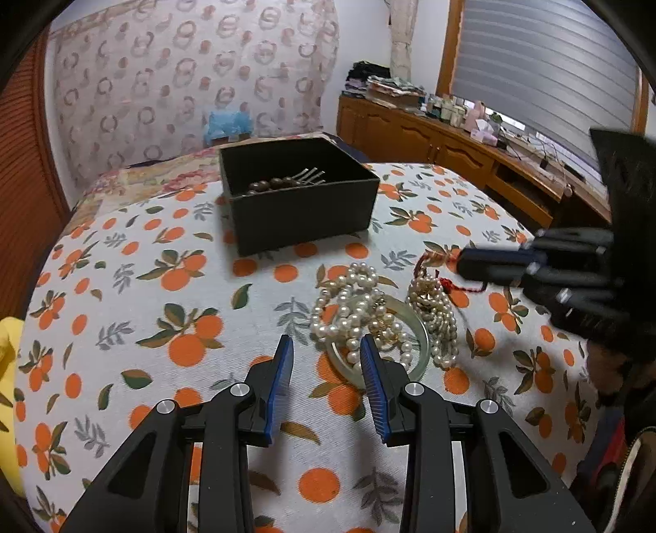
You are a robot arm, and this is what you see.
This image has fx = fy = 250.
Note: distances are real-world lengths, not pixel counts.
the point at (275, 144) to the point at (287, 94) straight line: 191 centimetres
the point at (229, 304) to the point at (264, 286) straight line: 3 centimetres
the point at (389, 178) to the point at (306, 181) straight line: 15 centimetres
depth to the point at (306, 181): 25 centimetres
